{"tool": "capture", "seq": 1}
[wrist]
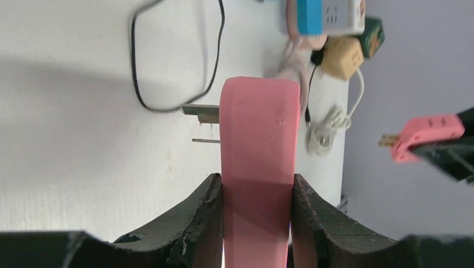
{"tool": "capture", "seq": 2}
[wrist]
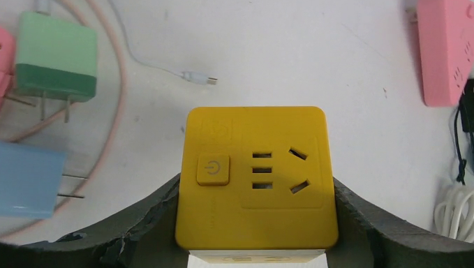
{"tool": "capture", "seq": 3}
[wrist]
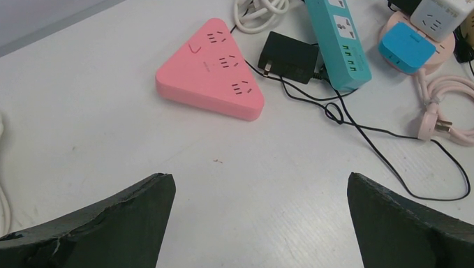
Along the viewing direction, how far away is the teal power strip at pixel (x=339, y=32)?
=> 389 mm
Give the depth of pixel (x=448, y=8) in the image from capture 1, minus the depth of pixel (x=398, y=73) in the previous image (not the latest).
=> 264 mm
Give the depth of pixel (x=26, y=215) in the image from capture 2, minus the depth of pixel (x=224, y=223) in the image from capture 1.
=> 54 mm
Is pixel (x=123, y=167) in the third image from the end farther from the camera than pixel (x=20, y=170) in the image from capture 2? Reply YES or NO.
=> YES
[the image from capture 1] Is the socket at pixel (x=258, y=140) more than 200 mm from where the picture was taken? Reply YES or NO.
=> NO
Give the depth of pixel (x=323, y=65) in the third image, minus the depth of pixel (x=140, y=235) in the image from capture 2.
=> 332 mm
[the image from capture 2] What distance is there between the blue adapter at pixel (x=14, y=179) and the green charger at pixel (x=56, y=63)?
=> 71 mm
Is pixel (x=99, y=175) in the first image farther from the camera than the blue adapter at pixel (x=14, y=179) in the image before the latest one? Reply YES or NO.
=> YES
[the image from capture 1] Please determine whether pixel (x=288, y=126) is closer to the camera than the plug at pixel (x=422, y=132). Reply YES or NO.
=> YES
